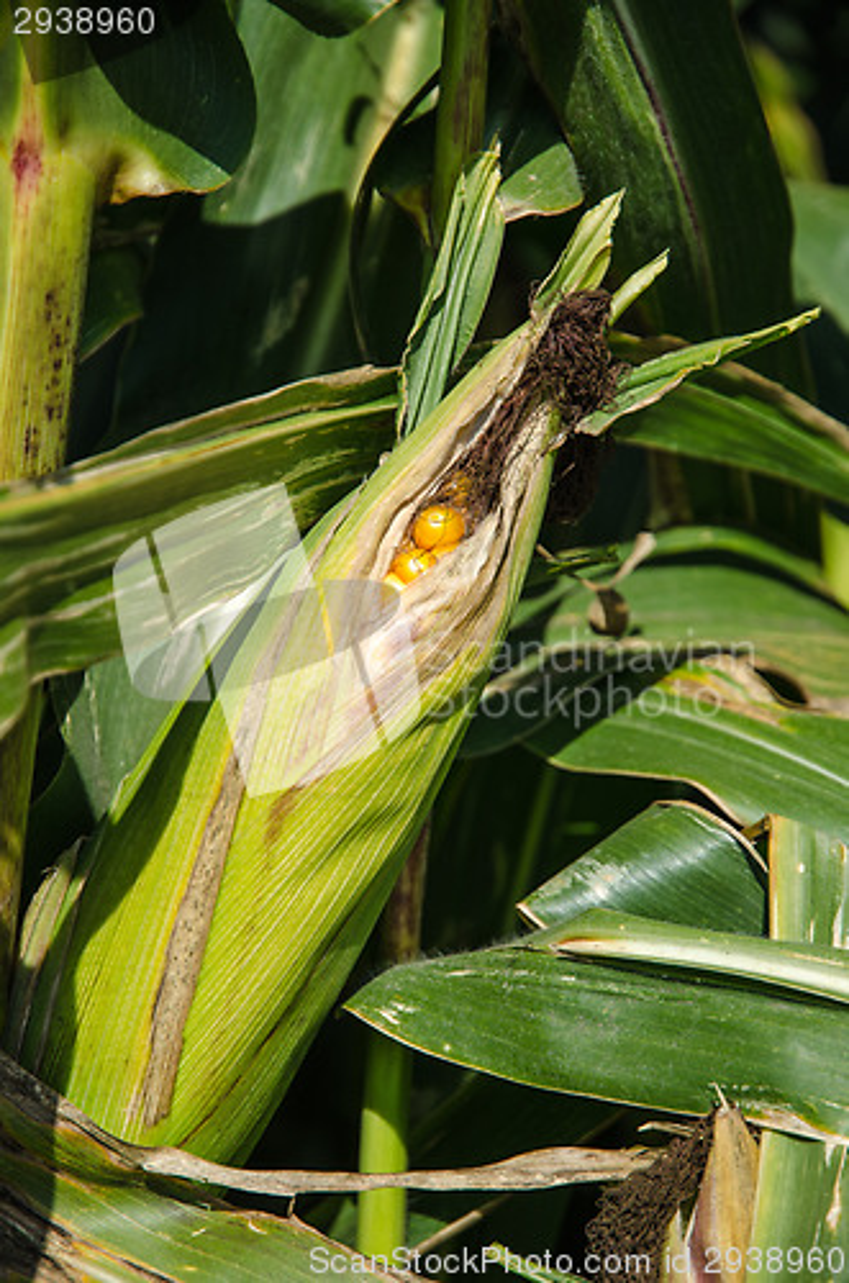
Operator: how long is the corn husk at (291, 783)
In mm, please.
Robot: Around 250 millimeters.
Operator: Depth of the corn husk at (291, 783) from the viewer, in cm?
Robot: Around 39.1 centimeters.
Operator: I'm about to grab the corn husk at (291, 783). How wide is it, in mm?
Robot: Around 79 millimeters.
